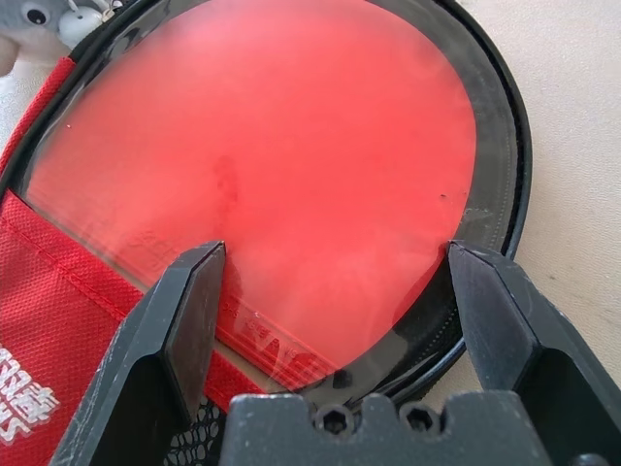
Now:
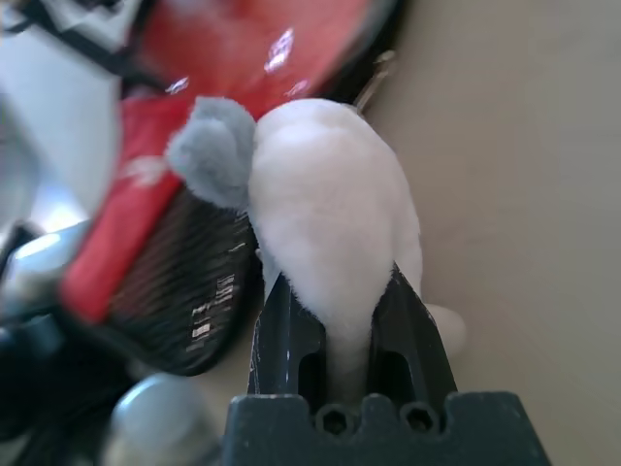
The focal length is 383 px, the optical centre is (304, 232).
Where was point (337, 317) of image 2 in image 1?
out of view
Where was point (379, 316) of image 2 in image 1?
on the gripper
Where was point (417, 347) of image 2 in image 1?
on the gripper
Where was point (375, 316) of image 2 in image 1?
on the gripper
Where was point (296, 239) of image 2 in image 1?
out of view
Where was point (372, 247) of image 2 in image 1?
out of view
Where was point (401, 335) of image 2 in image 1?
on the gripper
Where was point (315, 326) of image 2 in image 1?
on the gripper
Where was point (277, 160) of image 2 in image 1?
out of view
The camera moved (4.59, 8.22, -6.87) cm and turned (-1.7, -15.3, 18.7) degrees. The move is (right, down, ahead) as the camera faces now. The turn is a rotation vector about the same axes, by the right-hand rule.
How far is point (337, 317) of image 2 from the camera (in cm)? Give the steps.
Same point in image 1: out of view, so can't triangulate
Depth by eye ~ 8.9 cm
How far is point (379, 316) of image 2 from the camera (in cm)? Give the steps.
Same point in image 1: it moves with the camera, so can't triangulate
Depth by eye ~ 8.9 cm
